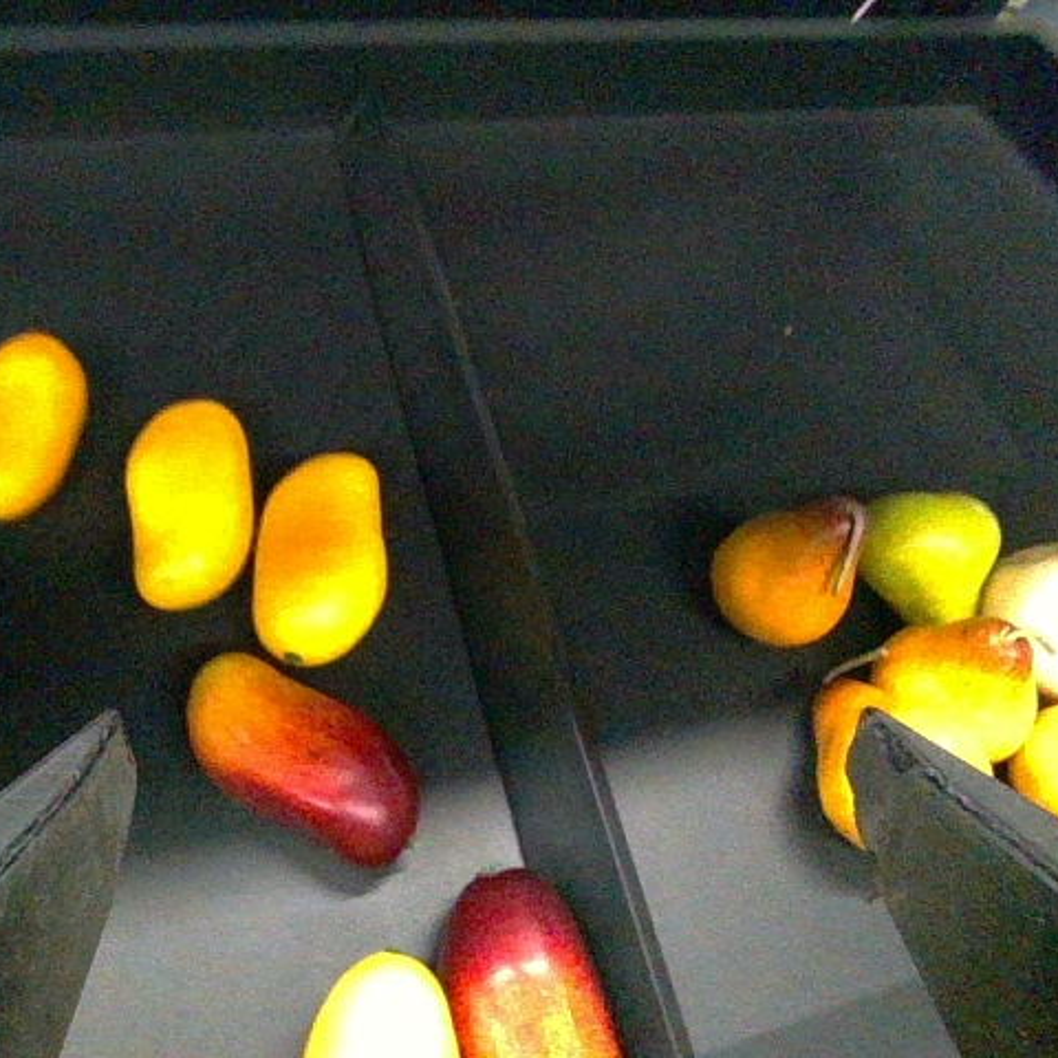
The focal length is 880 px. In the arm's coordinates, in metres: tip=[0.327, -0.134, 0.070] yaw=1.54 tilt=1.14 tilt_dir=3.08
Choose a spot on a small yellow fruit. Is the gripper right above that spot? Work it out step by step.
Small yellow fruit: at (386, 1008)
Going straight down, the gripper lands at: (349, 1025)
Gap right in the picture: about 0.014 m
Gap up in the picture: about 0.005 m
Picture right, in the arm's axes = (cos(yaw), sin(yaw)) = (cos(1.54), sin(1.54)) = (0.031, 1.000)
Picture up, in the arm's axes = (-sin(yaw), cos(yaw)) = (-1.000, 0.031)
Move = gap right * picture right + gap up * picture up = 0.014 * (0.031, 1.000) + 0.005 * (-1.000, 0.031) = (-0.005, 0.014) m
Target = tip + move = (0.327, -0.134) + (-0.005, 0.014) = (0.322, -0.120) m
Length of the move = sqrt((-0.005)^2 + 0.014^2) = 0.015 m
Lined up (within 0.02 m)? 0.015 < 0.02, so yes
